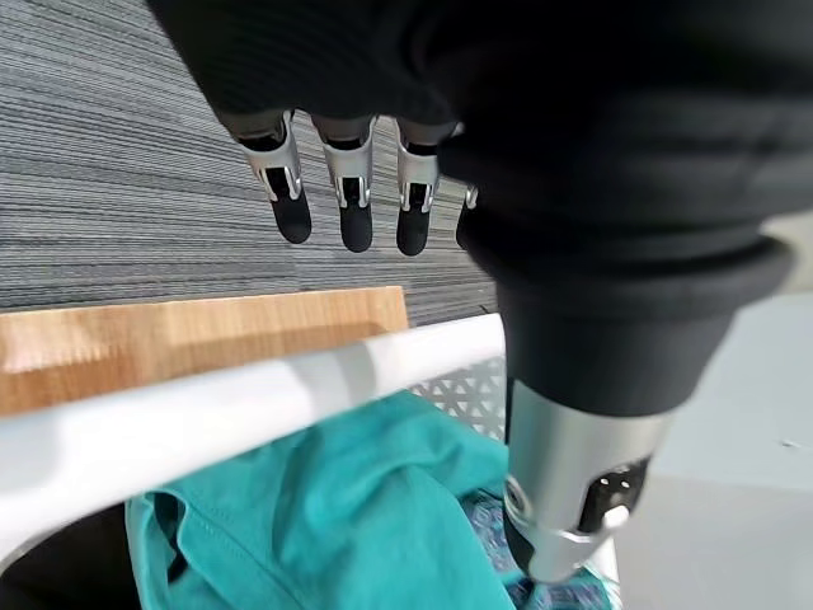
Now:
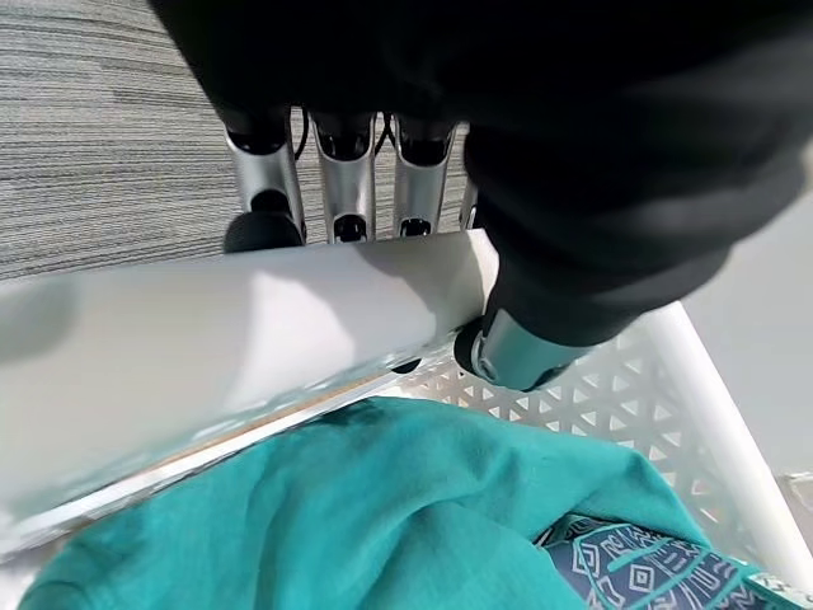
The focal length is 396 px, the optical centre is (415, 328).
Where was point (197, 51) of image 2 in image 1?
on the gripper
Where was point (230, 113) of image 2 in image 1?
on the gripper
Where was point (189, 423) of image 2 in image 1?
moved
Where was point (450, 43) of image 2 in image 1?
on the gripper
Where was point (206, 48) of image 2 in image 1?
on the gripper
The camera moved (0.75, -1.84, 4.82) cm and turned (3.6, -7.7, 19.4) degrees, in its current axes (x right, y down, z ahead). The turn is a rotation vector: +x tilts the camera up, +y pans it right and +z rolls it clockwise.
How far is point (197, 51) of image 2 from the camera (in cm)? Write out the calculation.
Same point in image 1: it moves with the camera, so can't triangulate
Depth by eye ≈ 6.7 cm
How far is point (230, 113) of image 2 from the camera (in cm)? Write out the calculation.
Same point in image 1: it moves with the camera, so can't triangulate
Depth by eye ≈ 9.1 cm
